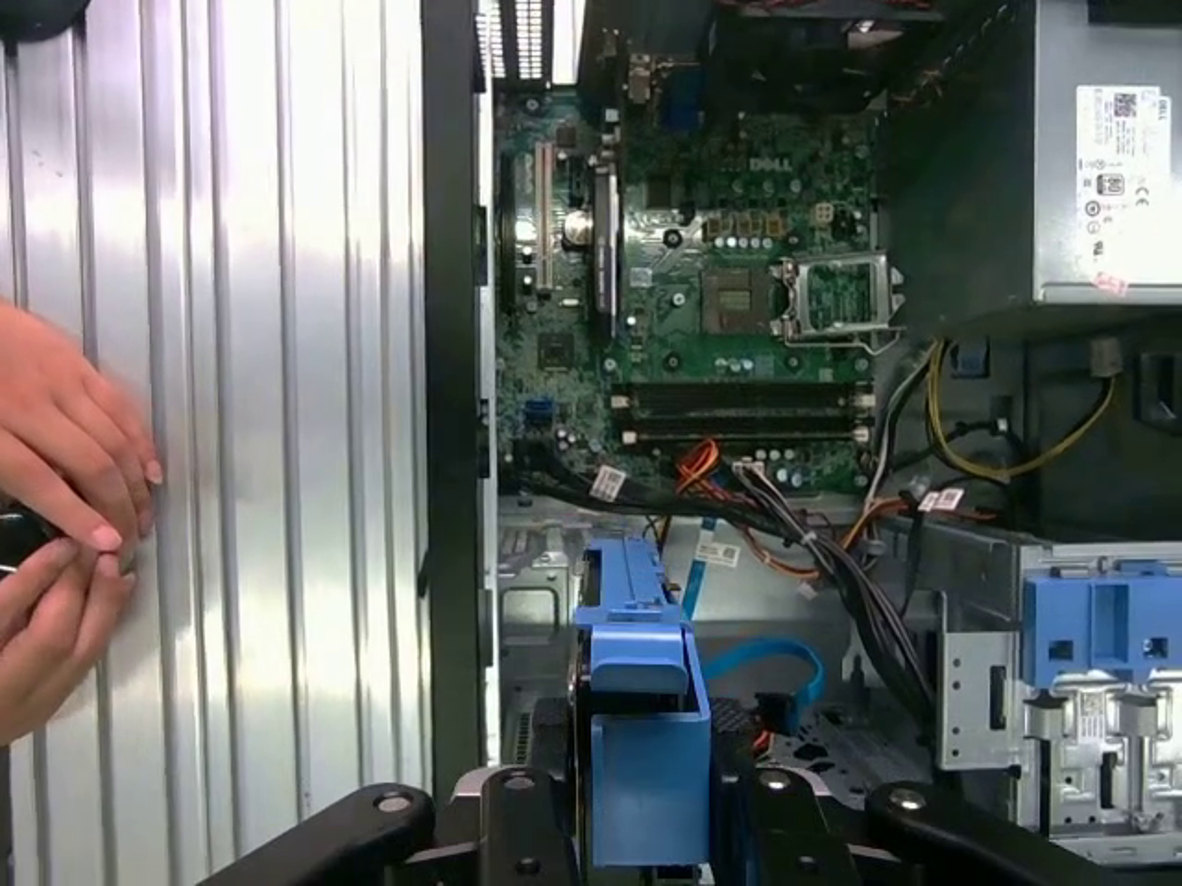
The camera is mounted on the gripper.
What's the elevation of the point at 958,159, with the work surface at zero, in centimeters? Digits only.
9.2
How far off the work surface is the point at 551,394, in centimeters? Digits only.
1.6
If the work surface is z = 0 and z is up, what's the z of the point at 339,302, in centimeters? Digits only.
0.0
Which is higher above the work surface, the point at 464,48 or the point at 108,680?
point at 464,48
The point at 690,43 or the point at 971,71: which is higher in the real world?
point at 971,71
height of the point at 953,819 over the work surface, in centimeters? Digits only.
36.1
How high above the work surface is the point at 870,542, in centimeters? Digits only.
4.2
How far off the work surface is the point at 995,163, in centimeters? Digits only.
12.3
